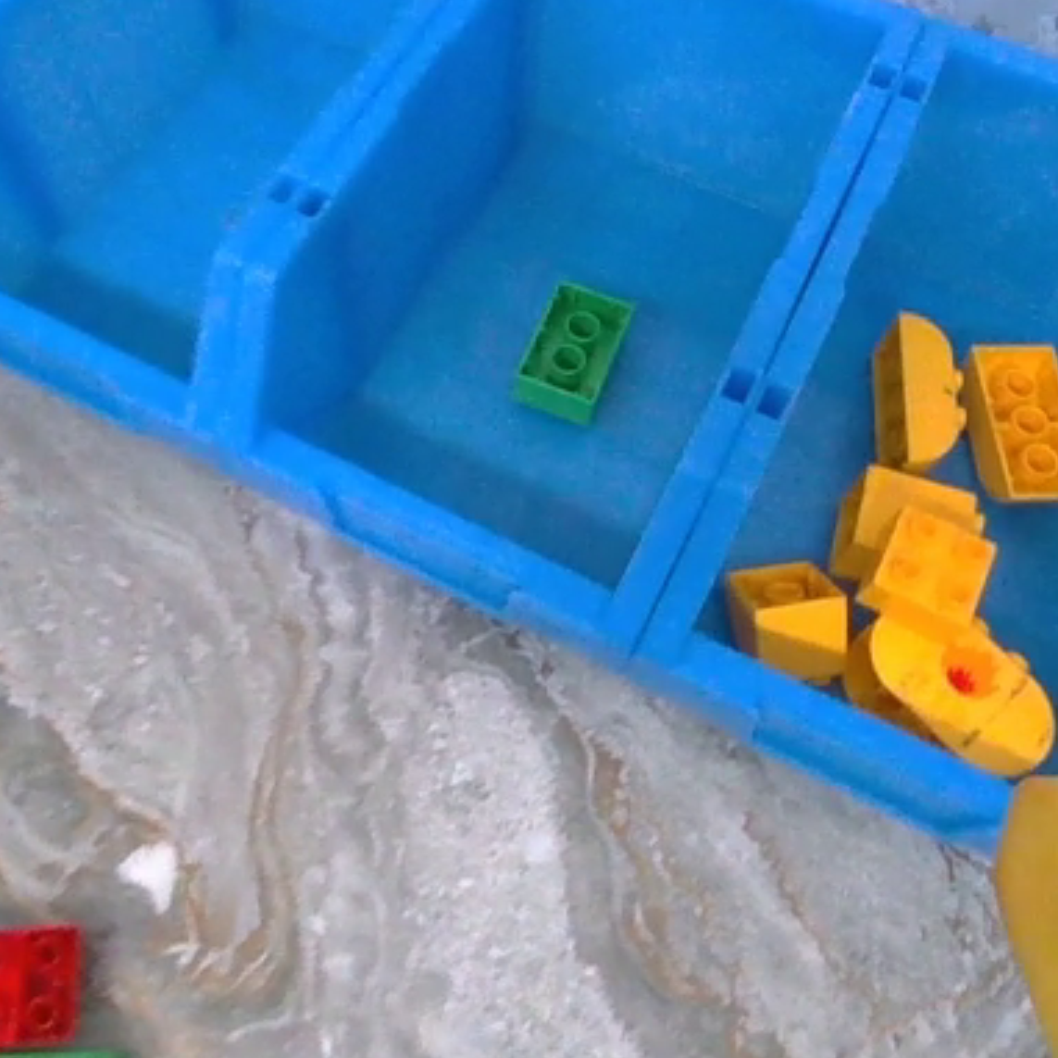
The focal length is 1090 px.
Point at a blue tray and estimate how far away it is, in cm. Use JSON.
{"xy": [123, 173], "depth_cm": 48.5}
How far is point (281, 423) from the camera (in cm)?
37.6
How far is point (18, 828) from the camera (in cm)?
36.1
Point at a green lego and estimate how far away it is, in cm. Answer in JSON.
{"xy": [567, 362], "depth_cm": 42.1}
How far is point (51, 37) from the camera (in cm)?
40.8
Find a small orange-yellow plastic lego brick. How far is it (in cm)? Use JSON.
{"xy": [1028, 451], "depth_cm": 39.7}
